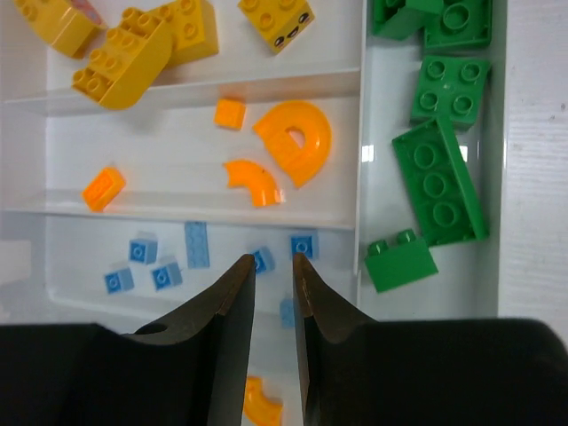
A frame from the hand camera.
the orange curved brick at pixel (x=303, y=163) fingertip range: 8cm
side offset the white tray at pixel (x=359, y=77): right by 4cm
